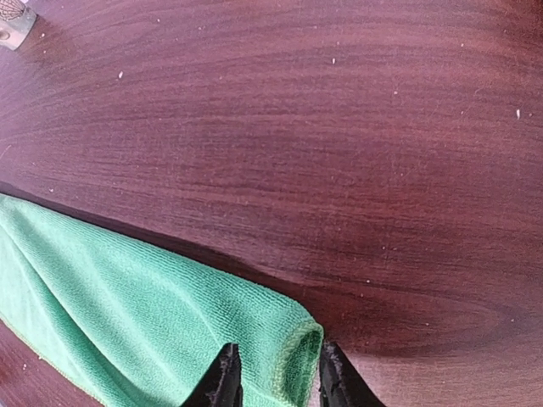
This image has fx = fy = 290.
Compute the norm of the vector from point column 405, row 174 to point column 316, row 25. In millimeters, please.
approximately 101 millimeters

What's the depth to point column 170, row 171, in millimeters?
approximately 159 millimeters

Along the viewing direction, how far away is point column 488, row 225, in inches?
approximately 4.3 inches

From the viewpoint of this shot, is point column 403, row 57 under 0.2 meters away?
yep

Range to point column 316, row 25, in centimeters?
approximately 14.7 centimeters

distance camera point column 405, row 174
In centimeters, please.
approximately 12.5 centimeters

